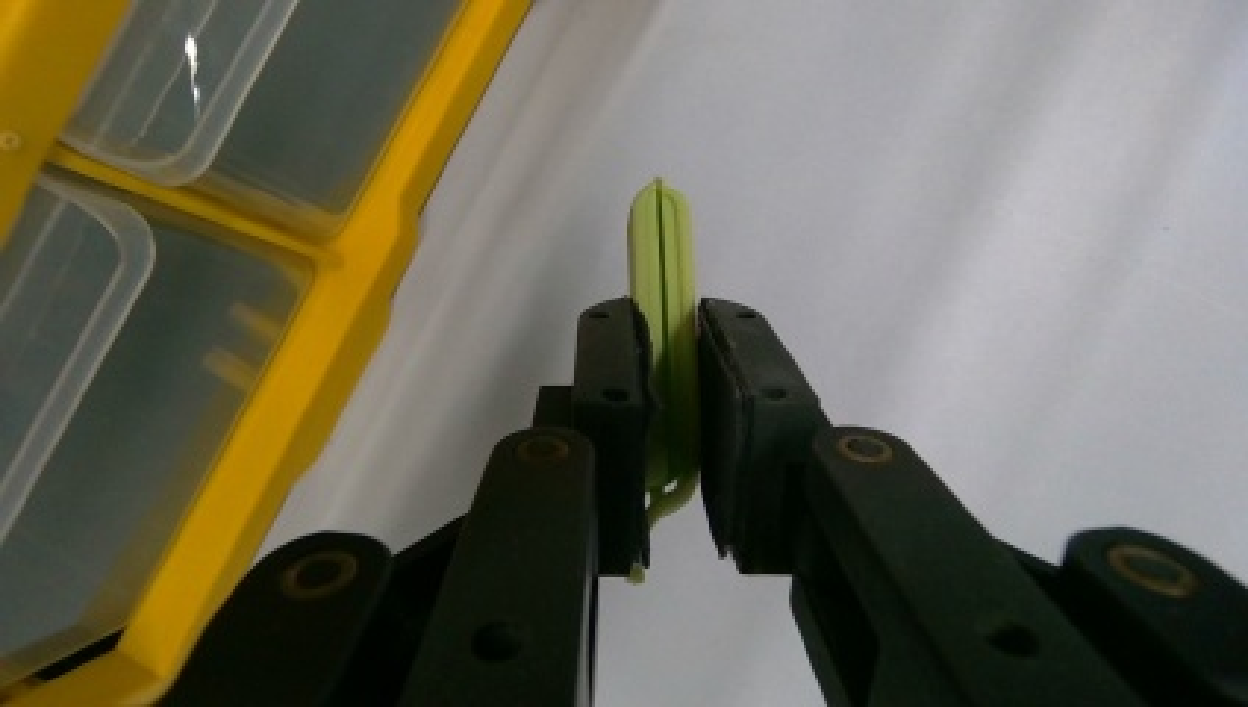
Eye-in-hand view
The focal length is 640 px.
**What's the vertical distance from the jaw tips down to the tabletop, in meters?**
0.078

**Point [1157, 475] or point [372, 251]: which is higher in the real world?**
point [372, 251]

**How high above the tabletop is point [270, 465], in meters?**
0.022

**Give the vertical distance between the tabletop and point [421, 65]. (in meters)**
0.028

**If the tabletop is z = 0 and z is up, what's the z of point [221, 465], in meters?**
0.023

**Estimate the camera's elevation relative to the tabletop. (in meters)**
0.190

